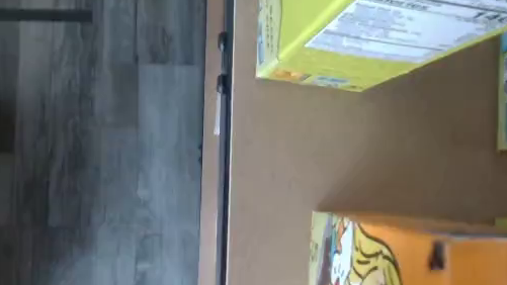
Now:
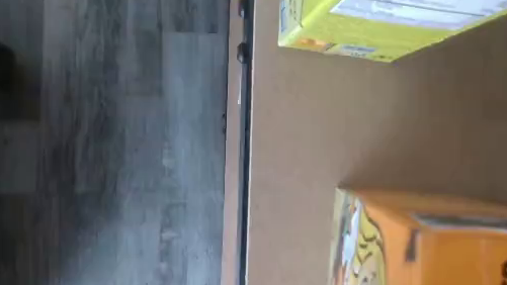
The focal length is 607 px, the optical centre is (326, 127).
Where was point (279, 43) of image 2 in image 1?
[257, 75]
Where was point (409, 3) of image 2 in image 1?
[375, 39]
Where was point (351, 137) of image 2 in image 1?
[326, 163]
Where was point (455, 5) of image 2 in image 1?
[417, 41]
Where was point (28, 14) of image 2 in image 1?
[4, 47]
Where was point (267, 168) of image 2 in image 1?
[246, 193]
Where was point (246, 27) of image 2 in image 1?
[225, 60]
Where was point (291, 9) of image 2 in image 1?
[269, 43]
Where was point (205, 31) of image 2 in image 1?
[181, 63]
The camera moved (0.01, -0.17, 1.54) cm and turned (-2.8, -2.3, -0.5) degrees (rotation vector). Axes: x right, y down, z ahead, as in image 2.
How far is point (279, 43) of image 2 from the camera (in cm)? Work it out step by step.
In image 1: (257, 75)
Lens distortion: small
With the camera's turn undone = (257, 75) rotated by (2.8, 2.3, 0.5) degrees = (282, 45)
Disparity in x = 282 - 279 = 3 px, too small to triangulate
Estimated depth: about 24.5 cm
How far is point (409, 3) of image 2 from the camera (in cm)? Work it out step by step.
In image 1: (375, 39)
Lens distortion: small
With the camera's turn undone = (375, 39) rotated by (2.8, 2.3, 0.5) degrees = (401, 9)
Disparity in x = 401 - 409 = -8 px, too small to triangulate
Estimated depth: about 16.3 cm
